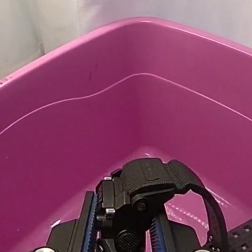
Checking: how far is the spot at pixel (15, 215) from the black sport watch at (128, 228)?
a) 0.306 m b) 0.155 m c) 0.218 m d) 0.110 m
c

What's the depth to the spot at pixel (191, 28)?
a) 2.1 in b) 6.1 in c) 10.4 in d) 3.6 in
c

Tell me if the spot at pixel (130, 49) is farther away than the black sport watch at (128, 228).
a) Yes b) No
a

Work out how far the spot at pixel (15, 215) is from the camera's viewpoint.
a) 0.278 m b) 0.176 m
a

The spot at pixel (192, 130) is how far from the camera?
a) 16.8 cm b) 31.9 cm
b

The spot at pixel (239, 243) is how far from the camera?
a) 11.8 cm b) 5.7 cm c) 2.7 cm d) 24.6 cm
a

